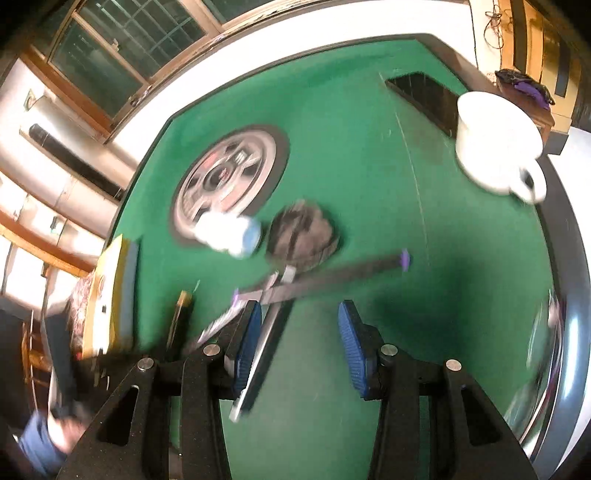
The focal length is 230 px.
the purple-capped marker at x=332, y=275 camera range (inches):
6.5
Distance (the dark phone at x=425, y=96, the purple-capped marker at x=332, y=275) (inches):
10.0
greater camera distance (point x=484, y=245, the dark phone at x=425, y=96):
dark phone at x=425, y=96
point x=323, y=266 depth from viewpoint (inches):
7.3
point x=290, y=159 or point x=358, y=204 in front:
point x=358, y=204
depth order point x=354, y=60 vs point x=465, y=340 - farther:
point x=354, y=60
